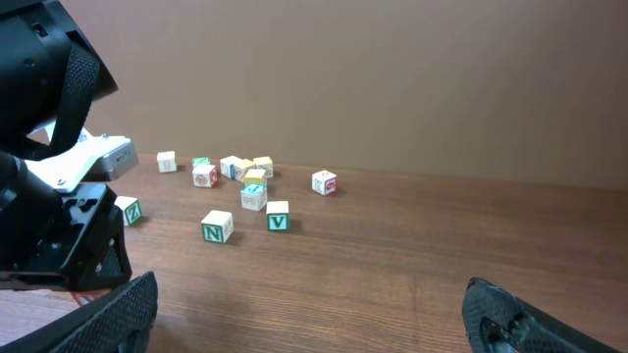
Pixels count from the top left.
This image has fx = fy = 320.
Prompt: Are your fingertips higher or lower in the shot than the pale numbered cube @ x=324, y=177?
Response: lower

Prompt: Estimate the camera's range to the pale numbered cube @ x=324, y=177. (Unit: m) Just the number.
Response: 0.531

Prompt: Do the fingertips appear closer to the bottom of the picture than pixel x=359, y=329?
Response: no

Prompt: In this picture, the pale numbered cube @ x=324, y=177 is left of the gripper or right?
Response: right

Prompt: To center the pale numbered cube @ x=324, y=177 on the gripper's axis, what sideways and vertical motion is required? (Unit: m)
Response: right 0.019 / down 0.152

